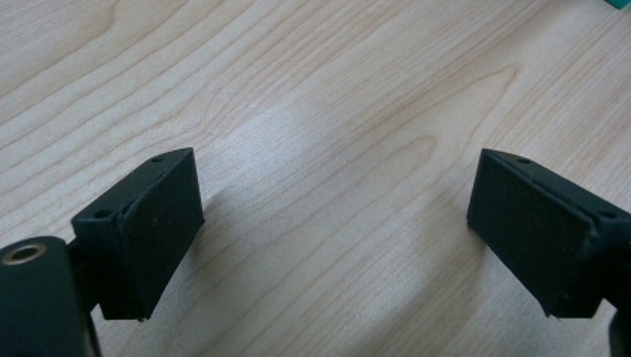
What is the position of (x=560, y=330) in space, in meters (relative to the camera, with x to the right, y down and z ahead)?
(0.067, 0.042, 0.088)

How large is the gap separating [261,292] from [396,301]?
38 millimetres

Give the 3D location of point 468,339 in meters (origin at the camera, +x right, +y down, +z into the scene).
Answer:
(0.041, 0.044, 0.087)

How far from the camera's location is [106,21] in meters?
0.13

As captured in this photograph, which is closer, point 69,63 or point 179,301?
point 179,301

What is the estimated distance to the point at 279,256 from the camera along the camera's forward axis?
0.10 meters

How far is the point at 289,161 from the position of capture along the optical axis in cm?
10.7

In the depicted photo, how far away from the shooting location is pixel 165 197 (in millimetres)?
69

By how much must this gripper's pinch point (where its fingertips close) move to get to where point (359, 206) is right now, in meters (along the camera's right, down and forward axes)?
(0.009, 0.013, -0.006)

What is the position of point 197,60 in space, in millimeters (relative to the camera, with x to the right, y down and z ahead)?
(-45, -46, 123)

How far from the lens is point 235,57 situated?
0.12 m

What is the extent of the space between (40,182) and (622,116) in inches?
7.91

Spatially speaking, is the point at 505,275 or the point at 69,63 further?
the point at 69,63

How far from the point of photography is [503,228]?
7.6cm

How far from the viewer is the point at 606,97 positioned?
11.9 cm

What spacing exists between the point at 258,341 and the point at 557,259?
0.07 m

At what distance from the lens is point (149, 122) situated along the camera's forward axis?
0.11 meters

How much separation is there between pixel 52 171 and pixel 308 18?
4.27 inches

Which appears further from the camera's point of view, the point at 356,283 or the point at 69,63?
the point at 69,63

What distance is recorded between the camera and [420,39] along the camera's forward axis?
12.9 centimetres

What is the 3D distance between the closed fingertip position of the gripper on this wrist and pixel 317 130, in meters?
0.01

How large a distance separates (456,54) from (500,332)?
0.324 ft

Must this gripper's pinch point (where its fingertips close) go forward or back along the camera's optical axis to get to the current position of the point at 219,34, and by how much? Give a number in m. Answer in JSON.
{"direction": "forward", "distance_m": 0.021}

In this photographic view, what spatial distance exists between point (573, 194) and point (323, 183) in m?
0.06

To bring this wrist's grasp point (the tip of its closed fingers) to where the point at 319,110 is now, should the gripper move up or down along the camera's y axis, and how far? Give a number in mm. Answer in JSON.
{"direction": "up", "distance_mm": 20}
